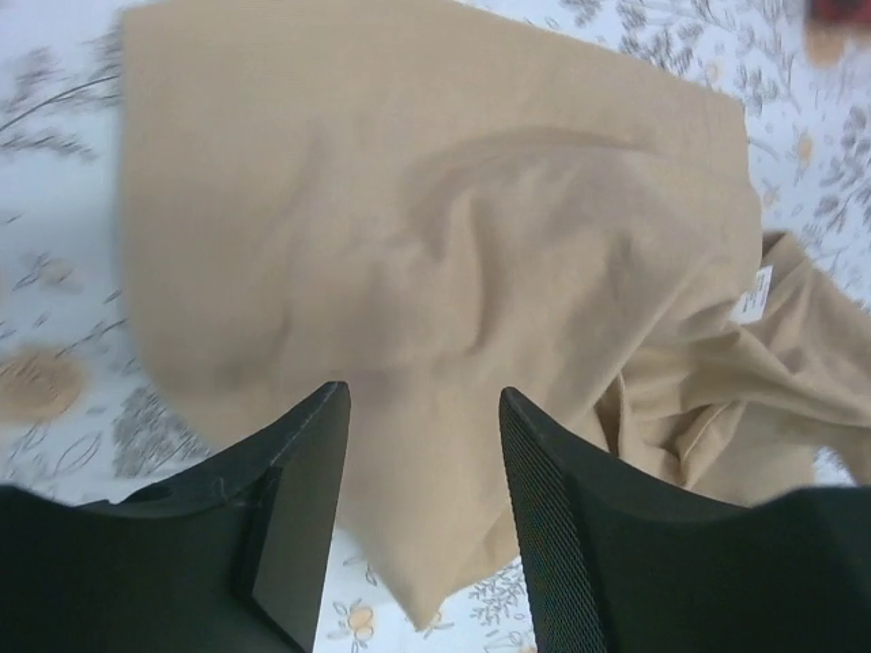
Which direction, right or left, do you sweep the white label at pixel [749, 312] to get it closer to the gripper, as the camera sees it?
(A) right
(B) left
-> B
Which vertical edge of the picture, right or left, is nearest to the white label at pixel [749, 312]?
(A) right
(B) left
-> A
